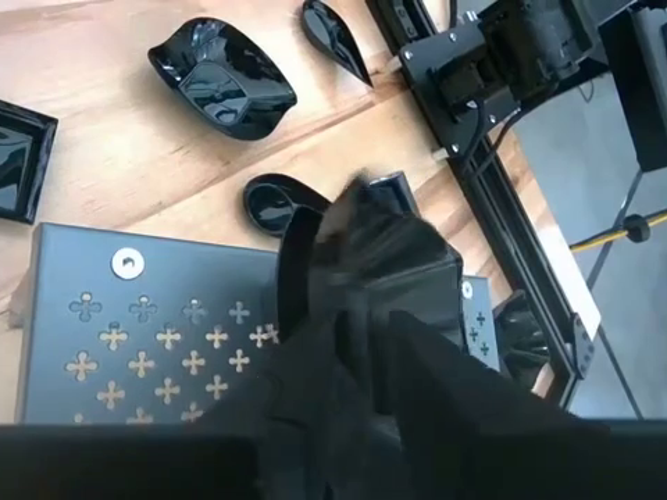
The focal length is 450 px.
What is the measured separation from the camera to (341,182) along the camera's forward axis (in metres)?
0.393

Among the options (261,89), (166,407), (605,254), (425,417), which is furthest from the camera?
(605,254)

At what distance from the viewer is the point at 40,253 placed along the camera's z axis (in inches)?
4.63

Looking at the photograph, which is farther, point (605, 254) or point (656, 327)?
point (656, 327)

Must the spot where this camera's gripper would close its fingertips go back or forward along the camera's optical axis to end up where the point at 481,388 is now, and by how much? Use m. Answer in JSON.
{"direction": "back", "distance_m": 0.041}

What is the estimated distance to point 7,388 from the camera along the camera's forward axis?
0.212m

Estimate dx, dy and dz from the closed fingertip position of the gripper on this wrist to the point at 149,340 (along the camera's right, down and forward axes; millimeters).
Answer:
(-61, 7, 20)

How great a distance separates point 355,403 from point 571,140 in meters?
3.362

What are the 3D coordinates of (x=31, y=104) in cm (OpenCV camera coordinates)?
(-17.0, -8.2, 24.8)

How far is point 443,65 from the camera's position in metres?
0.485

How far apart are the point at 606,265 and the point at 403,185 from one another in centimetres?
305.5

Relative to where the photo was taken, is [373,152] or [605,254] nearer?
[373,152]

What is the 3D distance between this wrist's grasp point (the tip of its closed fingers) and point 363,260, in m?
0.017

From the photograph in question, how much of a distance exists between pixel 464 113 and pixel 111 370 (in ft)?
1.526

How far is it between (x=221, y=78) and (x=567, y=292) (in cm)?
52.0

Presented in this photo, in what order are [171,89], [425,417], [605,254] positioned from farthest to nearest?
[605,254]
[171,89]
[425,417]

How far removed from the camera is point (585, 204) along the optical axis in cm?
291.4

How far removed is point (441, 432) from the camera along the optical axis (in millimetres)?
76

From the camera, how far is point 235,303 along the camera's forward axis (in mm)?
150

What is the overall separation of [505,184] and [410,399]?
50.7 cm

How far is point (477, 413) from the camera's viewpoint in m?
0.063

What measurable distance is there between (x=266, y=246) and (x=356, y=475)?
0.239 m

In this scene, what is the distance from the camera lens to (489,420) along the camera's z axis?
0.061 m

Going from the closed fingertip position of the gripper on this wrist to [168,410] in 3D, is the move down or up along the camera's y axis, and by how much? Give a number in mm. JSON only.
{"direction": "down", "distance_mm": 27}

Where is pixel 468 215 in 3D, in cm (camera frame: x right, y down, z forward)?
(15.2, -3.8, 51.3)

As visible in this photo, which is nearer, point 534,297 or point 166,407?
point 166,407

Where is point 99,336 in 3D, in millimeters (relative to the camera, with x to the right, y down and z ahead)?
(-64, 24, 121)
